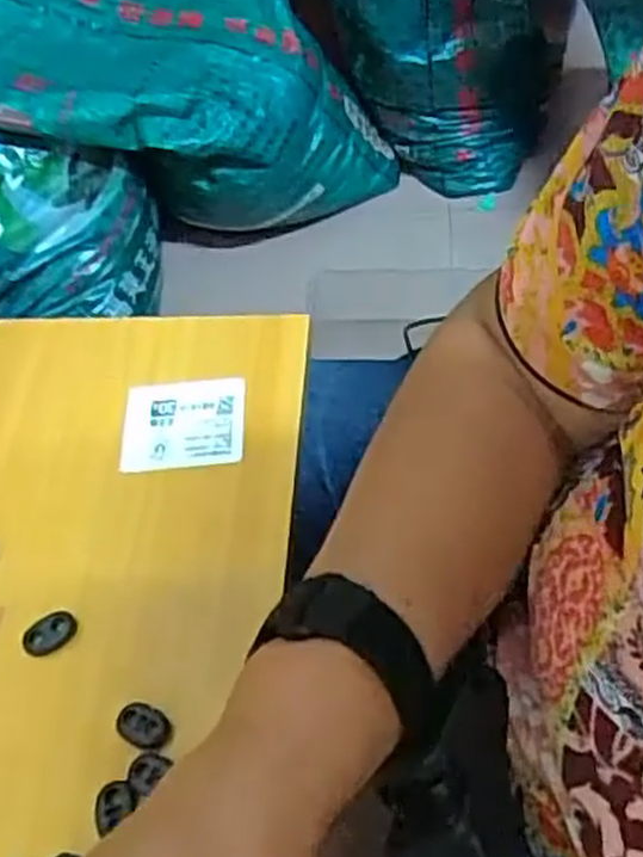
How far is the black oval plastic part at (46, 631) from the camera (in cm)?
38.0
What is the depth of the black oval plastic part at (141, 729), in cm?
35.6
